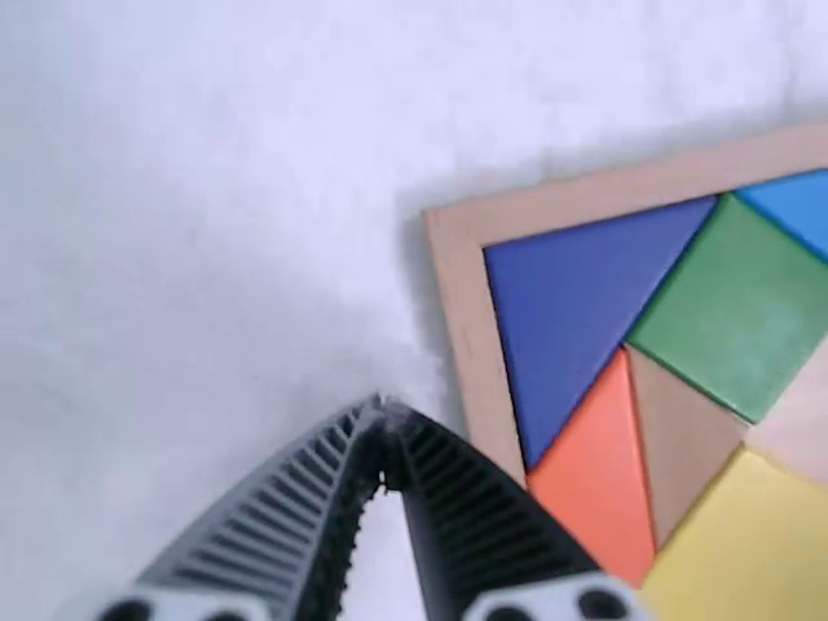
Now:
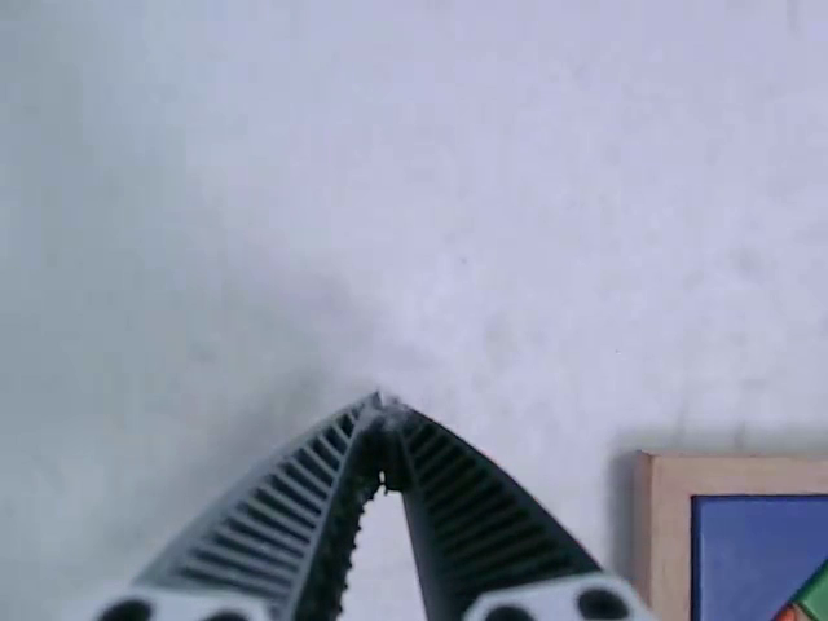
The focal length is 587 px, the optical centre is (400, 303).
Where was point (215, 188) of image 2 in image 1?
out of view
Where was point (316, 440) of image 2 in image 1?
on the gripper
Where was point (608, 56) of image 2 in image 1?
out of view
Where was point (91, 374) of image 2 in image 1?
out of view
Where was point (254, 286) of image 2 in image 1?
out of view
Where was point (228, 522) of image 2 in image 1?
on the gripper
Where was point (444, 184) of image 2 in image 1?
out of view
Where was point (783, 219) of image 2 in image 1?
out of view
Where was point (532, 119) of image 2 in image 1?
out of view
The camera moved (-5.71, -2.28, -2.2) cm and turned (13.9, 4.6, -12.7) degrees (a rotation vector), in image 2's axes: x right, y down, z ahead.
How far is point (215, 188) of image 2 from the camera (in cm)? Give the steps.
Match in image 1: out of view, so can't triangulate
Depth by eye: about 13.8 cm
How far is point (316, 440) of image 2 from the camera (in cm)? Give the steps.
Match in image 1: it moves with the camera, so can't triangulate
Depth by eye: about 11.1 cm
